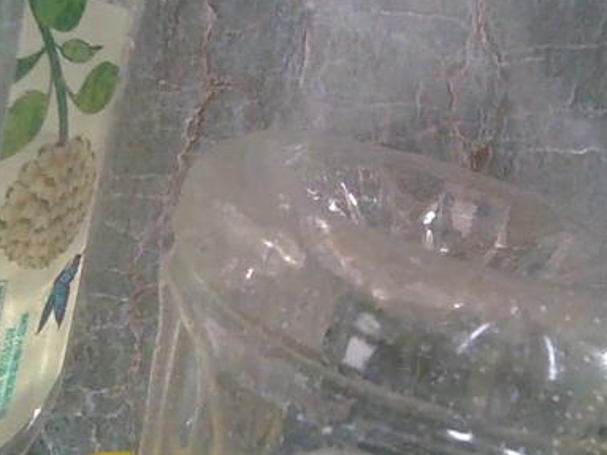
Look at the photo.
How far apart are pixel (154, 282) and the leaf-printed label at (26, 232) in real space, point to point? approximately 1.7 in
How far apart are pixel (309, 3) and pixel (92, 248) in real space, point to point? approximately 2.6 in
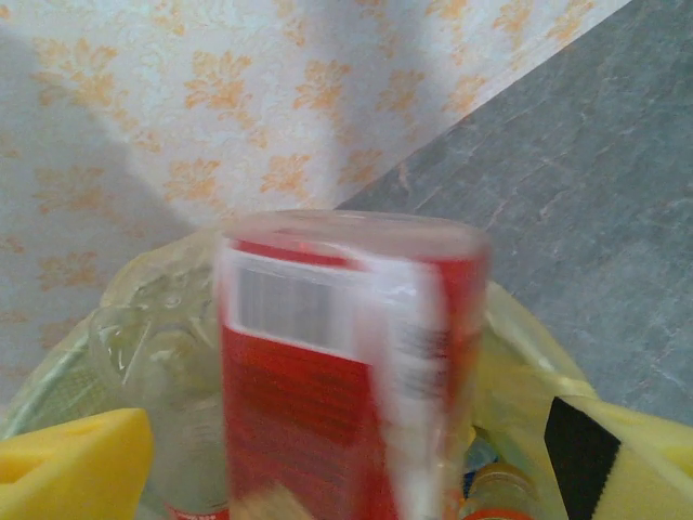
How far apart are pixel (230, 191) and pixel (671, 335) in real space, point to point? approximately 16.3 in
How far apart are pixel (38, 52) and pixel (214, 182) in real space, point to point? approximately 6.5 in
